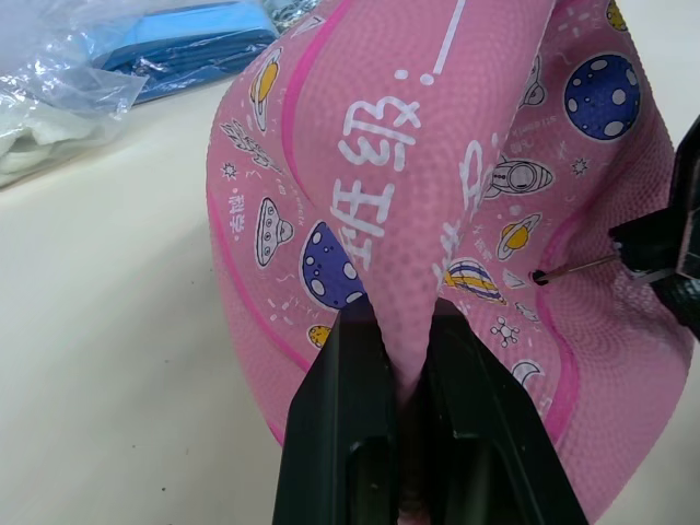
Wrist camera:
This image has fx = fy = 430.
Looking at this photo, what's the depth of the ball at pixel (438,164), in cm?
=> Close to 7.2 centimetres.
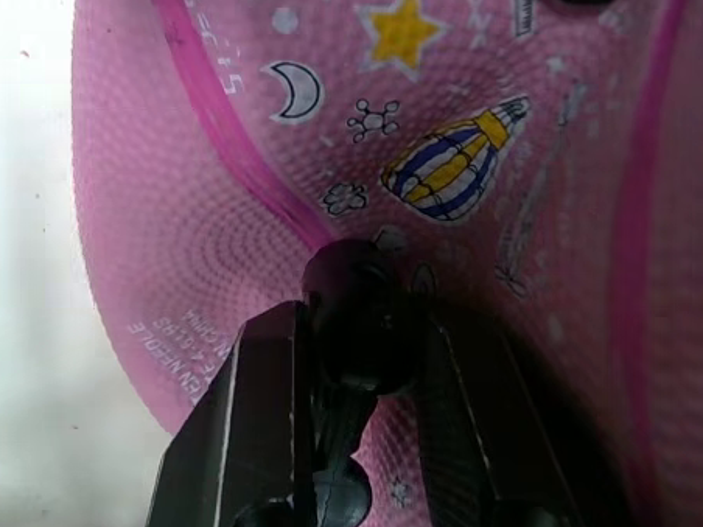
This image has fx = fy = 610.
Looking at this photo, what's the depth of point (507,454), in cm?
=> Close to 6.3 centimetres.
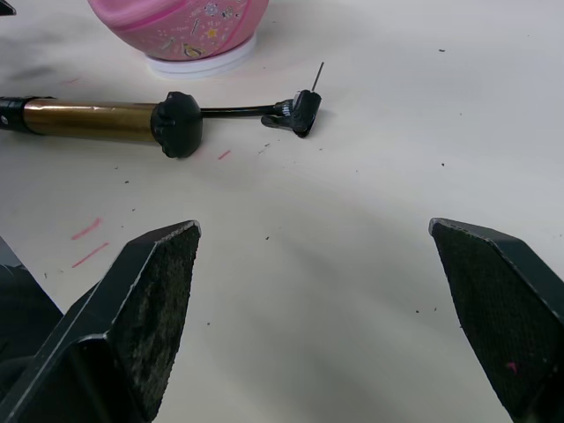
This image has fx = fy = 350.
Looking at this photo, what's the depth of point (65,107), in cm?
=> Close to 26.4 centimetres.
